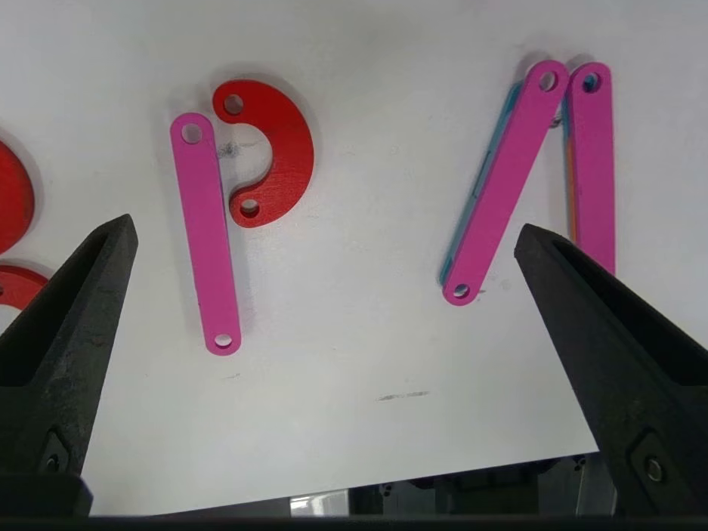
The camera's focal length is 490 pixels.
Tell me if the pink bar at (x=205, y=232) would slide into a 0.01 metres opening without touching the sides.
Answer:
No.
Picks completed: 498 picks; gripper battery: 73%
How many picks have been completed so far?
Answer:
498 picks have been completed.
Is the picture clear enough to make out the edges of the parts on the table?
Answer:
Yes, the parts are in good focus and evenly lit, with only soft shadows.
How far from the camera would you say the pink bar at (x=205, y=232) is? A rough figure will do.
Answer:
About 0.24 metres.
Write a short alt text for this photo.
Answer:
Two dark gripper fingers reach over a white surface with flat pink bars and curved red pieces on it.
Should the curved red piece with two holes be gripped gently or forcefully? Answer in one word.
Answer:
Gently
